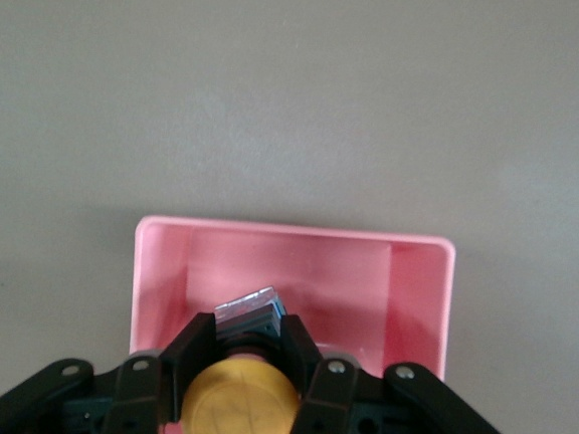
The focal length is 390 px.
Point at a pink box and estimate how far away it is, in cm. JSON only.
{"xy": [368, 292], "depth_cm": 24.2}
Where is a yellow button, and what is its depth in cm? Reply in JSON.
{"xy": [240, 396], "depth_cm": 11.5}
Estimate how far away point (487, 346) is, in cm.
24.3
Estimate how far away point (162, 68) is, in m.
0.245
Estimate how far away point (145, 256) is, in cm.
17.8
